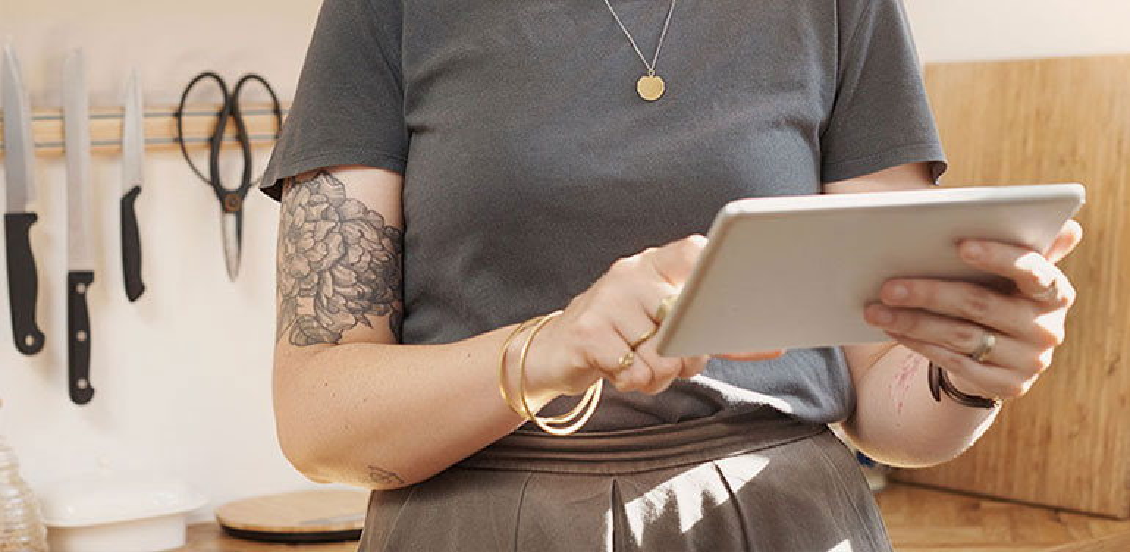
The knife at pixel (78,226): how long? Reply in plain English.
Best guess, 0.32 m.

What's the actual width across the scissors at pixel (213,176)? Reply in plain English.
Around 0.09 m across.

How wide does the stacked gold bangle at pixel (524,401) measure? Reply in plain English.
It's about 0.07 m across.

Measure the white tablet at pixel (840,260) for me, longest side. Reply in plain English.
Approximately 0.22 m.

